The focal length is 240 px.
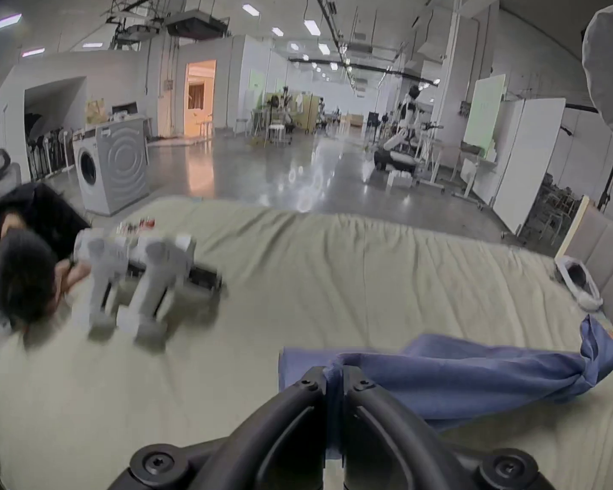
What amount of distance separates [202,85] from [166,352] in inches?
295.02

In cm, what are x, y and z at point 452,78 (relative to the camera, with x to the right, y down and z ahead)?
(302.2, -379.2, 385.4)

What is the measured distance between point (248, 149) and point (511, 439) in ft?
16.960

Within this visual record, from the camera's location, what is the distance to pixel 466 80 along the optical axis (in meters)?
3.752

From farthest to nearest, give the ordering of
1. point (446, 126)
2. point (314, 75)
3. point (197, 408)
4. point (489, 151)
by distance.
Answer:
point (314, 75)
point (446, 126)
point (489, 151)
point (197, 408)

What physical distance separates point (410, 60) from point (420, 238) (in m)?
6.899

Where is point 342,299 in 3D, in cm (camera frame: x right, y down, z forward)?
(7.6, 11.6, 50.0)

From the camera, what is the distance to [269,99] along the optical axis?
5.219 meters

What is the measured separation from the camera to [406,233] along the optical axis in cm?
80.8

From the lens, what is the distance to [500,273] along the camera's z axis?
0.632 meters

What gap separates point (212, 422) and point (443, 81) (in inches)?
248.17

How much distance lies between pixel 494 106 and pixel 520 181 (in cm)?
138.3

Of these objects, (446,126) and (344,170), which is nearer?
(344,170)

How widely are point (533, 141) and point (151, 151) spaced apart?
6.743 meters

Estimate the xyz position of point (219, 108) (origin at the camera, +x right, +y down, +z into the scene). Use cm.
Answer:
(-244.6, -375.6, 579.3)

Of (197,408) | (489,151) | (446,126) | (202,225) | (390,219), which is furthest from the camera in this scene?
(446,126)

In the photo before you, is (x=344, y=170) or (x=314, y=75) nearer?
(x=344, y=170)

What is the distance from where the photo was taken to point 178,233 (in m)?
0.699

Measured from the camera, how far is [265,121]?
554.3cm

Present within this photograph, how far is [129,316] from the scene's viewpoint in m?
0.342

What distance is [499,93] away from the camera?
90.99 inches

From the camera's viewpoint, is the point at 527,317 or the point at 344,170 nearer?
the point at 527,317

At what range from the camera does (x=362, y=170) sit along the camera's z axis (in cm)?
372.1
